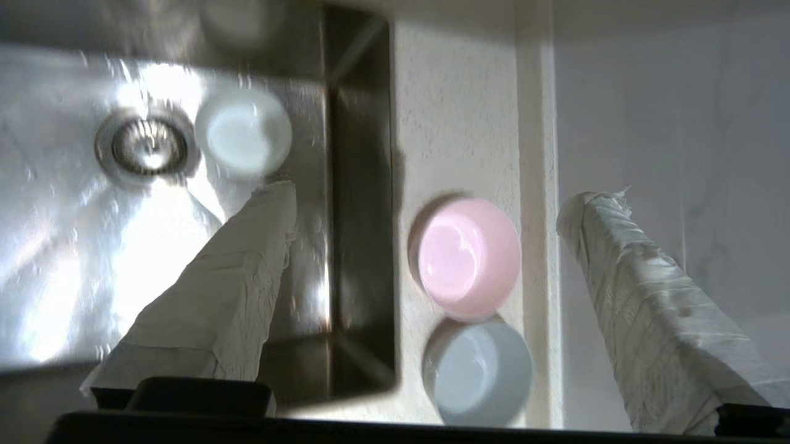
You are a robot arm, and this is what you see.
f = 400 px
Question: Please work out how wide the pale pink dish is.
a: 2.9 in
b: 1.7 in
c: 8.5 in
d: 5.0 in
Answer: d

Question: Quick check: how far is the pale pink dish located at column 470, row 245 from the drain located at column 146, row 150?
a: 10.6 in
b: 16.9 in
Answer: b

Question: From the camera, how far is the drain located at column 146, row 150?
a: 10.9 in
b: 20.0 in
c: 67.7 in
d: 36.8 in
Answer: b

